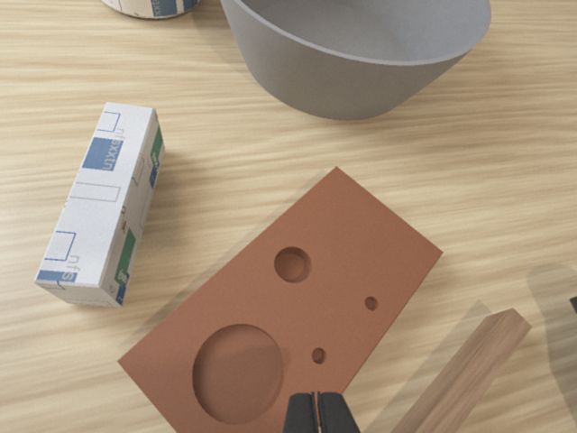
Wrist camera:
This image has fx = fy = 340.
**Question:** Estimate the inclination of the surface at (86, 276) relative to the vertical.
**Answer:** 90°

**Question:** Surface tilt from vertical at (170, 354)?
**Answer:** 90°

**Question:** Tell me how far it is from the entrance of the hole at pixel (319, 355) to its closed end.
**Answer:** 0.004 meters

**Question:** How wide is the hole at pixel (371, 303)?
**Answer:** 0.005 meters

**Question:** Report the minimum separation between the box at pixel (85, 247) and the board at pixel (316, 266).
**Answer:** 0.017 meters

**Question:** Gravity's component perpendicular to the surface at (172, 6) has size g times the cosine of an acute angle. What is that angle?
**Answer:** 90°

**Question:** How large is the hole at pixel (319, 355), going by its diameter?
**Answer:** 0.005 meters

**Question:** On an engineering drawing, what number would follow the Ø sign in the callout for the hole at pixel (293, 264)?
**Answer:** 0.015 meters

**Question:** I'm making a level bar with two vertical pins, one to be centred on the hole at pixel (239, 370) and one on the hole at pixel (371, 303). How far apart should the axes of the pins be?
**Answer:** 0.053 meters

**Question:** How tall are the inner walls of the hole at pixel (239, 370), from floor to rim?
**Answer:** 0.003 meters

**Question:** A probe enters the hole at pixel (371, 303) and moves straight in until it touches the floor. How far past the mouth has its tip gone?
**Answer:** 0.003 meters

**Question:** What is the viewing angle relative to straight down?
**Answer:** 30°

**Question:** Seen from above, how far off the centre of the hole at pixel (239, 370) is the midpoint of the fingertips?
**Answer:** 0.020 meters

